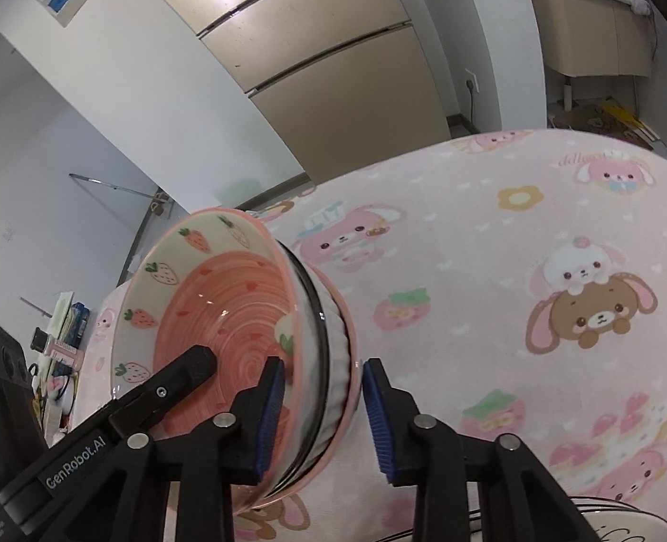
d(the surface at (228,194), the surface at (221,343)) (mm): 1676
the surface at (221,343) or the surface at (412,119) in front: surface at (221,343)
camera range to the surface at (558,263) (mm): 134
